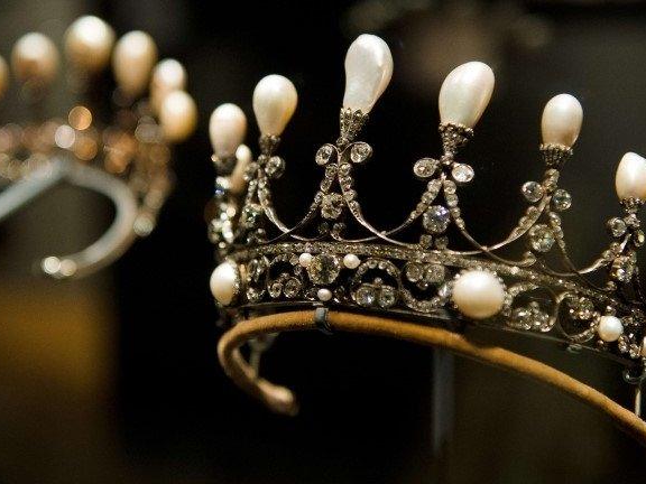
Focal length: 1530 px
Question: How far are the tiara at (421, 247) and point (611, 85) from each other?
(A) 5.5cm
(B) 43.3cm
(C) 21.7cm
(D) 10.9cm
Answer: D

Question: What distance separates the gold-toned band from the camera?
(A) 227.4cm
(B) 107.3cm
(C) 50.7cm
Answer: C

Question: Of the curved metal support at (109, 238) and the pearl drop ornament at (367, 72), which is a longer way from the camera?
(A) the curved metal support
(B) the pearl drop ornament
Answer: A

